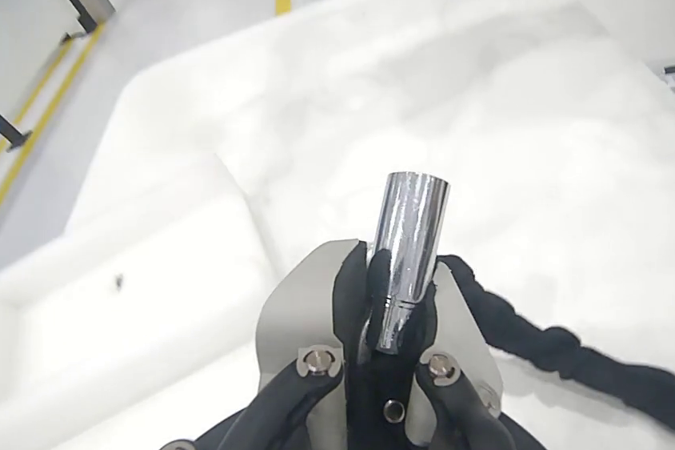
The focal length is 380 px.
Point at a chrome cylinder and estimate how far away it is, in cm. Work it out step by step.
Location: (406, 240)
Edges: (384, 352), (420, 172)
Apparent size = √((420 − 384)² + (352 − 172)²) = 184 px
Actual size ≈ 5.2 cm
Distance from the camera = focal length × actual size / apparent size = 380 × 5.2 / 184 = 10.7 cm
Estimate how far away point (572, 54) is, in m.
0.346
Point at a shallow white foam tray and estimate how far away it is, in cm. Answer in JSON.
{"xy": [125, 304], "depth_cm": 31.3}
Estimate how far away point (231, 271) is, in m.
0.301
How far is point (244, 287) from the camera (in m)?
0.251
